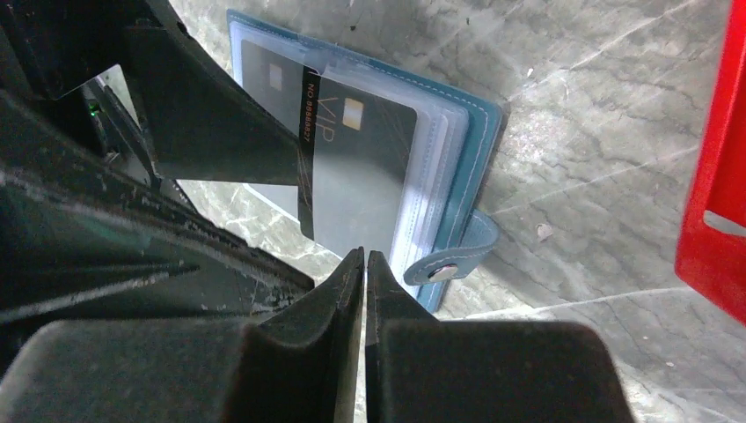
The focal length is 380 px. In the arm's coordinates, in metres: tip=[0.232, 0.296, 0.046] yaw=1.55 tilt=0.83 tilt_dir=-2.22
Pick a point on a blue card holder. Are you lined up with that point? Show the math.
Blue card holder: pixel (467, 237)
Spot straight below the gripper: (405, 234)
Error right in the picture ≈ 0.026 m
Error up in the picture ≈ 0.006 m
Picture right, in the arm's axes = (cos(yaw), sin(yaw)) = (cos(1.55), sin(1.55)) = (0.021, 1.000)
Picture up, in the arm's axes = (-sin(yaw), cos(yaw)) = (-1.000, 0.021)
Move = error right · picture right + error up · picture up = 0.026 · (0.021, 1.000) + 0.006 · (-1.000, 0.021) = (-0.005, 0.026) m
New position = tip + move = (0.232, 0.296) + (-0.005, 0.026) = (0.227, 0.322) m
Length of the move = √((-0.005)² + 0.026²) = 0.026 m
Lined up (within 0.02 m)? 0.026 ≥ 0.02, so no
